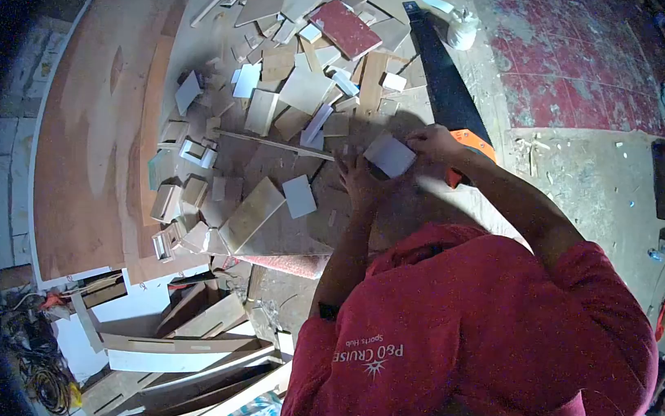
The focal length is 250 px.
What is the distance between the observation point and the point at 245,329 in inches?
59.24

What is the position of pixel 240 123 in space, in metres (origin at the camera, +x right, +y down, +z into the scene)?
(-0.264, -0.237, 0.648)

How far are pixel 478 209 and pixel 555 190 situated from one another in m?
1.000

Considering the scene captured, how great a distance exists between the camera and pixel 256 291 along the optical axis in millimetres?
1539

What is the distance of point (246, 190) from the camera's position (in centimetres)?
64.8

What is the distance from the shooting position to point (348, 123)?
0.546 m

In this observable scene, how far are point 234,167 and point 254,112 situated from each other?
6.32 inches

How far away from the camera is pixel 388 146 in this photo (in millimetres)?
517

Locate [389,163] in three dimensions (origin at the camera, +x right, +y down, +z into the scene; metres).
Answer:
(0.117, -0.093, 0.514)

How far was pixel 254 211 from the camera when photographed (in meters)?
0.641

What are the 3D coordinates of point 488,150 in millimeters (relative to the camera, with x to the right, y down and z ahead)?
(327, -127, 451)

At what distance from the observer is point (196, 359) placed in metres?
1.198

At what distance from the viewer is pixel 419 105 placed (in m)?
0.511

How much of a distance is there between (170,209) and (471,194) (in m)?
0.833

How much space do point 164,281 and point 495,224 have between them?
1.639 m

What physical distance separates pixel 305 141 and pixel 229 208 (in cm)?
28.8

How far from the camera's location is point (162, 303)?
1.261 meters
